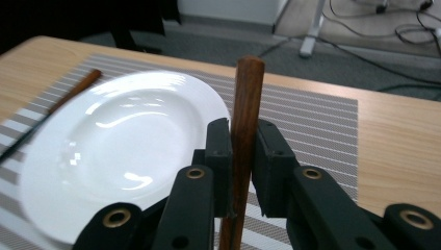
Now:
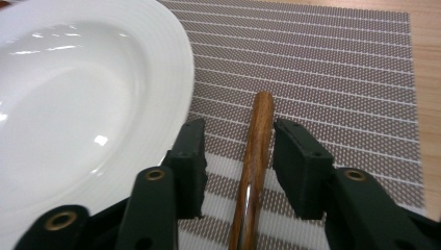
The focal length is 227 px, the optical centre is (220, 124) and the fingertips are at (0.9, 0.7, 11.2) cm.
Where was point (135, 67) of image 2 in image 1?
[193, 122]
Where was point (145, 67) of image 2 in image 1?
[200, 123]
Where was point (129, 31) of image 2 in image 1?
[189, 100]
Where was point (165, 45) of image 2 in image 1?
[213, 110]
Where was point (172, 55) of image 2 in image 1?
[217, 116]
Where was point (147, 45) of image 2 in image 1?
[202, 110]
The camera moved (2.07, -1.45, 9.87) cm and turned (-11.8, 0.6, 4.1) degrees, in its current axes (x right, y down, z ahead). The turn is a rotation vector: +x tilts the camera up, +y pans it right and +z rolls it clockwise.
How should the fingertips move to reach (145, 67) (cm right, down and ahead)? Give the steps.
Same point in image 1: (200, 123)
Lens distortion: small
Corrected for the turn = (200, 123) rotated by (11.8, -0.6, -4.1) degrees = (195, 77)
Shift in x = 195 - 145 = 50 px
Pixels from centre = 195 - 220 = -25 px
Depth = (focal length · move right - pixels from centre · move ahead) / shift = (227 · 2.07 - (-25) · 9.87) / 50 = (469.89 - (-246.75)) / 50 = 716.64 / 50 = 14.3 cm
Right of the camera = (x - centre x) · depth / focal length = (145 - 220) · 14.3 / 227 = -4.7 cm
Down from the camera = (y - centre y) · depth / focal length = (67 - 124) · 14.3 / 227 = -3.6 cm
Offset = (right, down, depth) - fingertips = (-4.7, -3.6, 14.3) - (0.9, 0.7, 11.2) = (-5.6, -4.3, 3.1) cm
Between the fingers? no
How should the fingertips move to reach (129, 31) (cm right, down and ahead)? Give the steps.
Same point in image 1: (189, 100)
Lens distortion: small
Corrected for the turn = (189, 100) rotated by (11.8, -0.6, -4.1) degrees = (182, 53)
Shift in x = 182 - 129 = 53 px
Pixels from centre = 182 - 220 = -38 px
Depth = (focal length · move right - pixels from centre · move ahead) / shift = (227 · 2.07 - (-38) · 9.87) / 53 = (469.89 - (-375.06)) / 53 = 844.95 / 53 = 15.9 cm
Right of the camera = (x - centre x) · depth / focal length = (129 - 220) · 15.9 / 227 = -6.4 cm
Down from the camera = (y - centre y) · depth / focal length = (31 - 124) · 15.9 / 227 = -6.5 cm
Offset = (right, down, depth) - fingertips = (-6.4, -6.5, 15.9) - (0.9, 0.7, 11.2) = (-7.3, -7.2, 4.7) cm
Between the fingers? no
